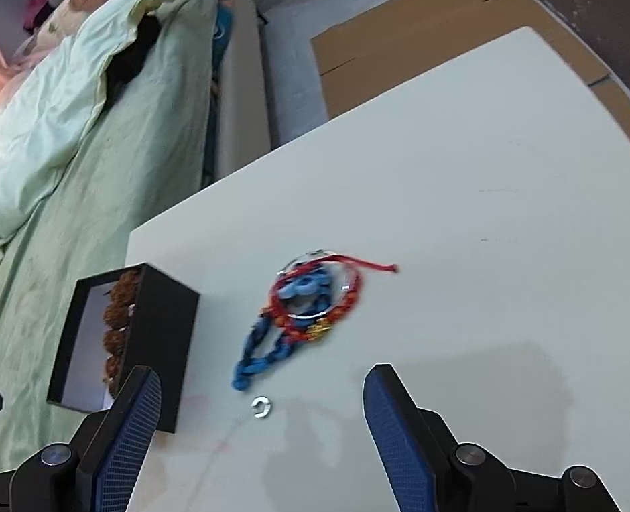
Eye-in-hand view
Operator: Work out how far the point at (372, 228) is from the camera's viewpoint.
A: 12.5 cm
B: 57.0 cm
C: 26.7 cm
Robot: C: 26.7 cm
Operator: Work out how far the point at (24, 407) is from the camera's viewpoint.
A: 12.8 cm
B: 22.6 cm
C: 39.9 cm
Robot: C: 39.9 cm
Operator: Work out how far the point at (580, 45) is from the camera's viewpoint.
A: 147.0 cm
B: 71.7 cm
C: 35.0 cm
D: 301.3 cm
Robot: B: 71.7 cm
